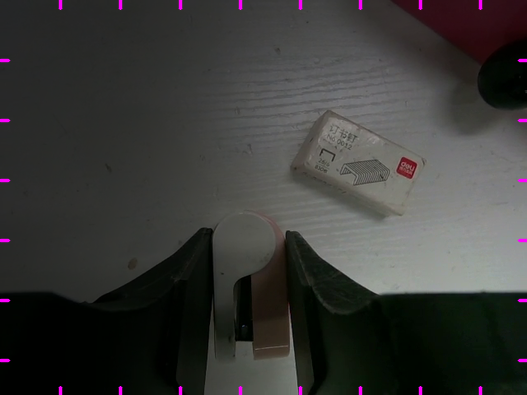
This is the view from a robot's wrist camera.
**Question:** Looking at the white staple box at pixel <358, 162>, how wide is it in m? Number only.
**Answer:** 0.031

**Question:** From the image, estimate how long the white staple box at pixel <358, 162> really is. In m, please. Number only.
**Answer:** 0.055

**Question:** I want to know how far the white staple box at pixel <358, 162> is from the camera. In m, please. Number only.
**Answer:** 0.149

